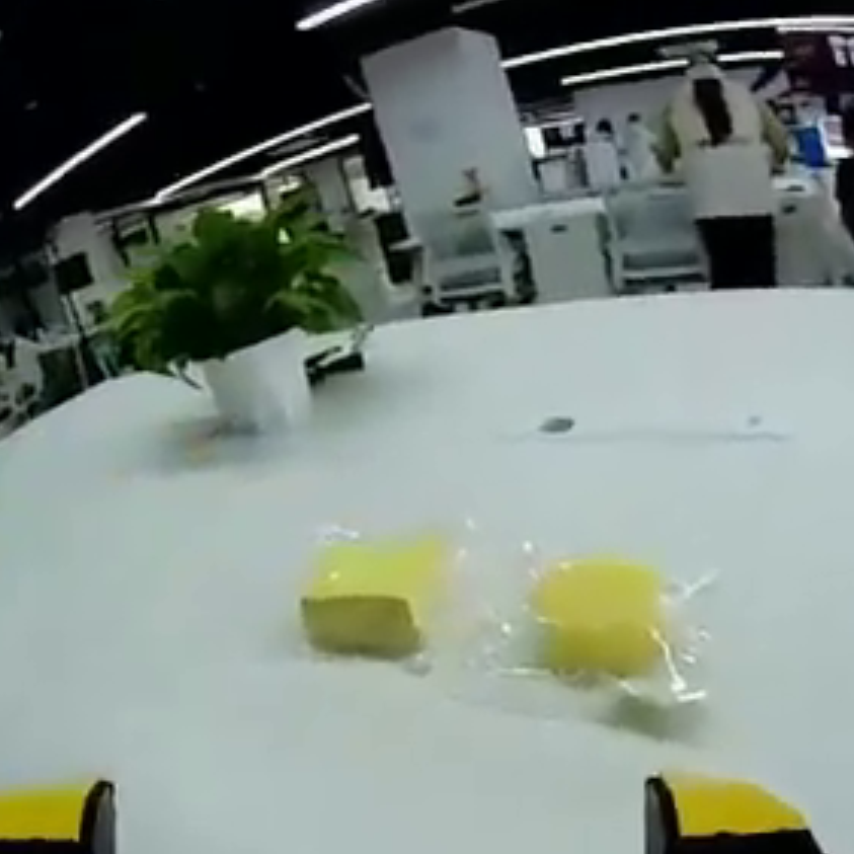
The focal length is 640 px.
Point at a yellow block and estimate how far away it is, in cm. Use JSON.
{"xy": [369, 600], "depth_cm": 41.4}
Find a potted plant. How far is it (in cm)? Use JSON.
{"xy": [229, 296], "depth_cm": 81.0}
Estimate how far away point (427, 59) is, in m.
4.73
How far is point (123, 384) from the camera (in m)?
1.85
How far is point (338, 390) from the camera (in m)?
1.03
